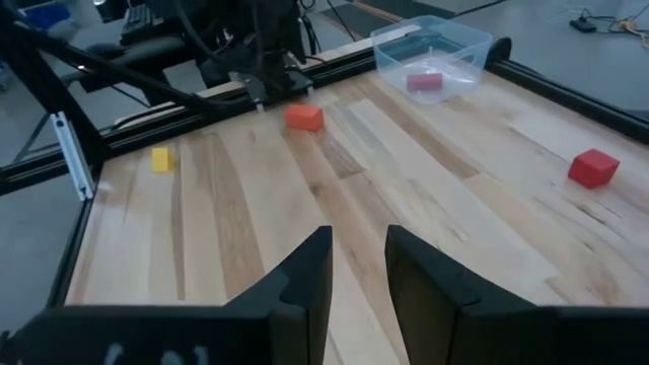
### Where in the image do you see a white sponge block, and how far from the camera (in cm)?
can't see any white sponge block

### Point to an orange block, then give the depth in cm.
302,118, 55.5 cm

